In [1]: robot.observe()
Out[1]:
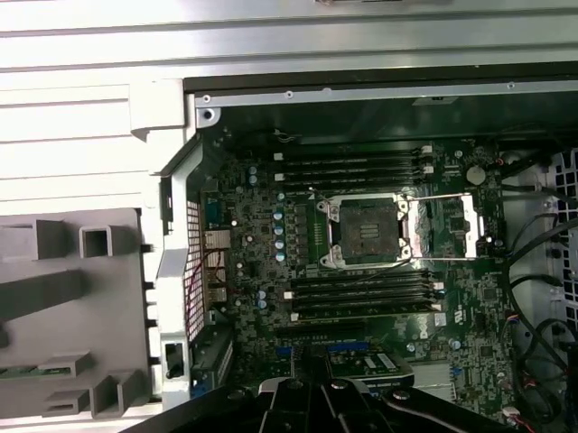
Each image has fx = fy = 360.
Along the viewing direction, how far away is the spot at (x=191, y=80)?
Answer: 212 mm
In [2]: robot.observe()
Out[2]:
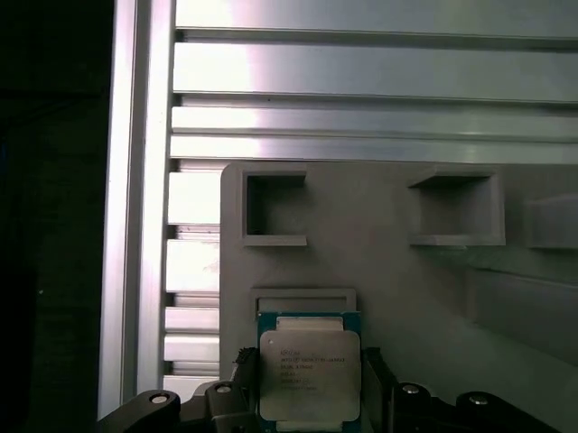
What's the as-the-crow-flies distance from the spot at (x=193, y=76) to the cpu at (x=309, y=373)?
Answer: 179 mm
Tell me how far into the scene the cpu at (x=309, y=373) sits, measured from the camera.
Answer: 151 mm
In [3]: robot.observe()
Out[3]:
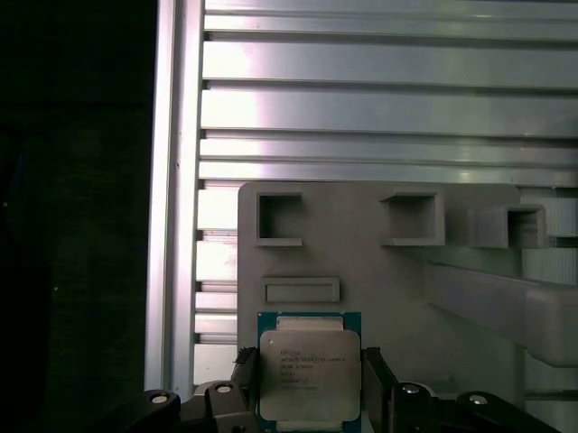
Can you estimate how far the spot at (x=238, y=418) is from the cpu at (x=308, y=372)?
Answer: 62 mm
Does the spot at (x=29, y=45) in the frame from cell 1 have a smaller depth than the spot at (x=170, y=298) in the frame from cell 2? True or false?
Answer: false
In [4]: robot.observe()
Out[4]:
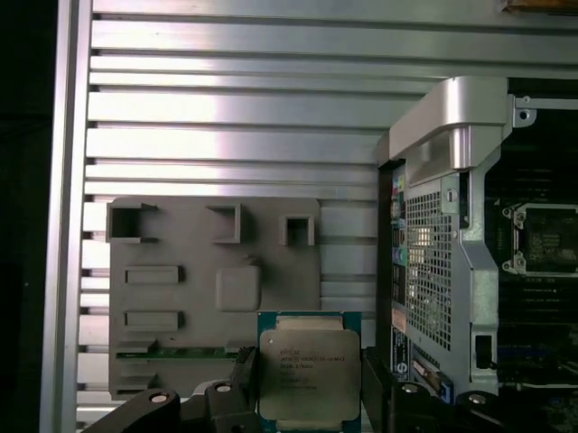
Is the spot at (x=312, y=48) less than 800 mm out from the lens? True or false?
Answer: true
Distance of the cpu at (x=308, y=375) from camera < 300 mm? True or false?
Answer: true
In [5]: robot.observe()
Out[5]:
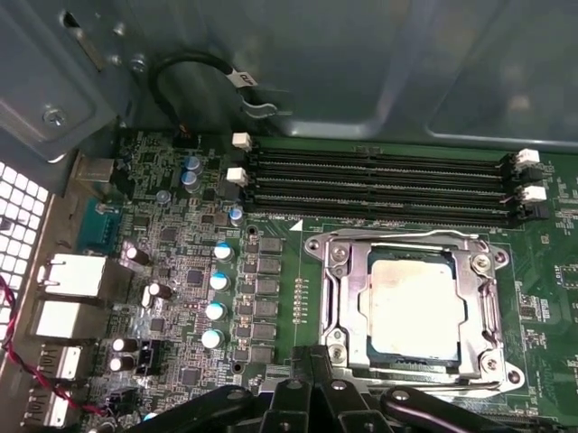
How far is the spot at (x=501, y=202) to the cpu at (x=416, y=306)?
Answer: 75 mm
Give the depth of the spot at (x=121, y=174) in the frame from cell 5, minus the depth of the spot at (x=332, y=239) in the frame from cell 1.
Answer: -178 mm
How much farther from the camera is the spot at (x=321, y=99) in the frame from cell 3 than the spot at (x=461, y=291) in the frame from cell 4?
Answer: 57 mm
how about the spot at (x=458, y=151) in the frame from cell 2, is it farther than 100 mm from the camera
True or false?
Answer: true
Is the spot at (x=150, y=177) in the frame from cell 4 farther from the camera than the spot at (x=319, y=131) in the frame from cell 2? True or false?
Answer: true
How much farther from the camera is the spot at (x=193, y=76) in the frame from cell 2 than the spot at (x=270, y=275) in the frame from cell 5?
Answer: 38 mm
